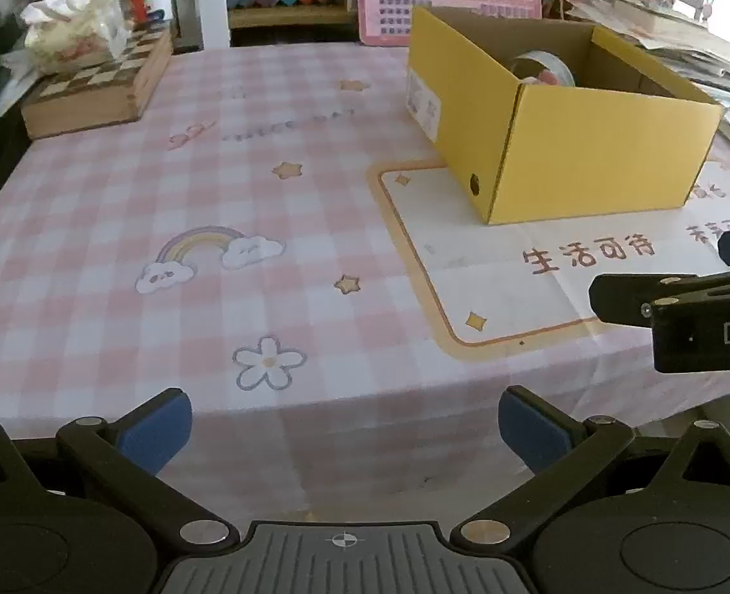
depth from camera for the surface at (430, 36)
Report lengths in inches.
15.6 in
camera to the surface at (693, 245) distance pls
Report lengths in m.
0.368 m
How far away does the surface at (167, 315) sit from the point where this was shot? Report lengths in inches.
11.2 in
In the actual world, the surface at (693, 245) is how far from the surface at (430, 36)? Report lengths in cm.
31.3 cm
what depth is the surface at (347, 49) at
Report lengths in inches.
24.8 in
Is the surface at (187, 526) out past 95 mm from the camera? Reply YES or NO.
NO
